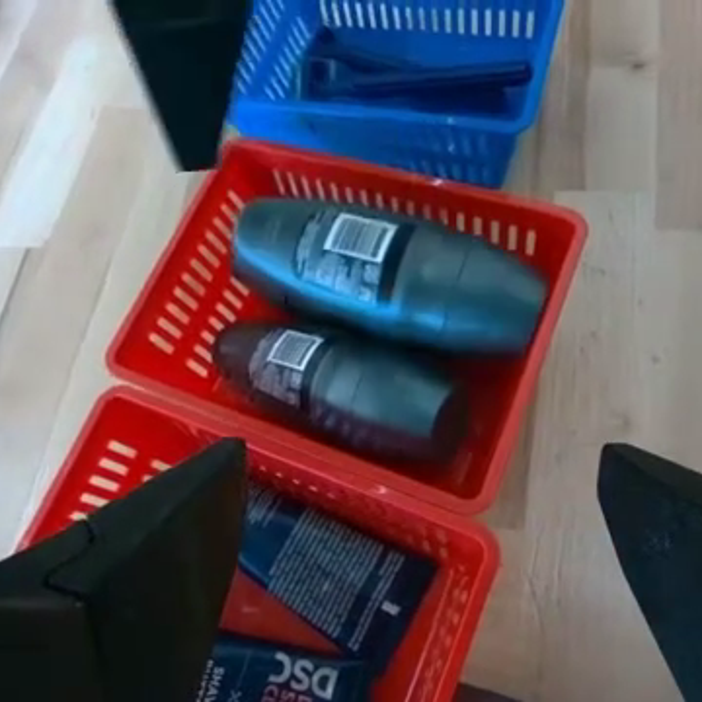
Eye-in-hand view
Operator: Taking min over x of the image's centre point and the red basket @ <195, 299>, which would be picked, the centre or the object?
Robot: The object
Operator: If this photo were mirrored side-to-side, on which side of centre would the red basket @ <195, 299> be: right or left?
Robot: Right
